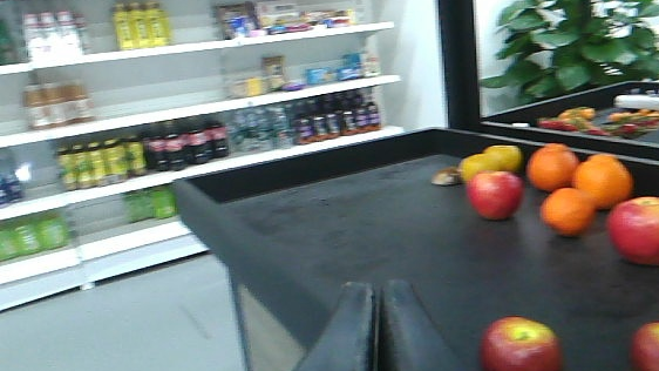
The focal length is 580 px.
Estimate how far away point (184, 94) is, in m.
3.03
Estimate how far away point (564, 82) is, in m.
2.65
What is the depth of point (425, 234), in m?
1.00
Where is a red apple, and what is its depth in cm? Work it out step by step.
Pixel: (645, 224)
Edges: (646, 196), (646, 264)
Span in pixels = 264 − 196 = 68 px
True span ≈ 9.4 cm
Distance from the camera = focal length × true span ÷ span in pixels = 580 × 9.4 ÷ 68 = 80.2 cm
